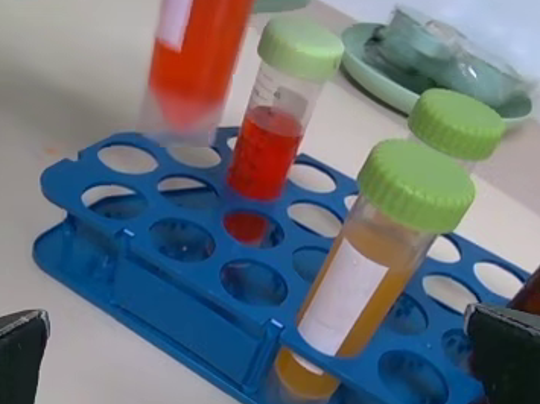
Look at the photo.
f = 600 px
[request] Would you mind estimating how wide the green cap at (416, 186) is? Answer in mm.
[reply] 32
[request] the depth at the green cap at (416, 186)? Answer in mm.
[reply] 170
